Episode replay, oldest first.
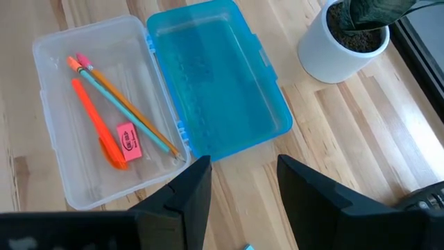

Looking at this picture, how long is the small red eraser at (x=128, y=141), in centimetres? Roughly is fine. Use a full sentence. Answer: The estimated length of the small red eraser at (x=128, y=141) is 5 cm.
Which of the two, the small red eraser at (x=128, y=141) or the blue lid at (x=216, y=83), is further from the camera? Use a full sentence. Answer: Out of the small red eraser at (x=128, y=141) and the blue lid at (x=216, y=83), the one further from the camera is the blue lid.
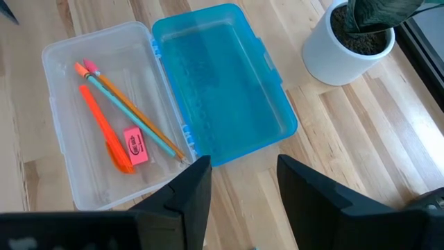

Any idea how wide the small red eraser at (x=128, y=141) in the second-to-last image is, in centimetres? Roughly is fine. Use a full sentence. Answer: The real-world width of the small red eraser at (x=128, y=141) in the second-to-last image is close to 2 cm.
